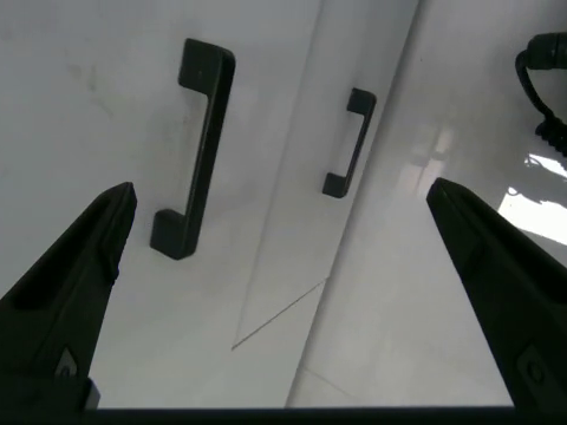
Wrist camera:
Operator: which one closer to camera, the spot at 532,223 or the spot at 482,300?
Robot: Looks like the spot at 482,300.
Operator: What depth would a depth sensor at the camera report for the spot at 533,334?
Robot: About 8.5cm from the camera.
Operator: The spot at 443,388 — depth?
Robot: 52.8cm.
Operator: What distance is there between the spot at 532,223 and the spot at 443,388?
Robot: Roughly 24.3cm in a straight line.
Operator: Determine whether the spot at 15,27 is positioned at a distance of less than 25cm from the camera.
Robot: yes
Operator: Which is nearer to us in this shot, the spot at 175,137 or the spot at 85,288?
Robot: The spot at 85,288 is nearer.
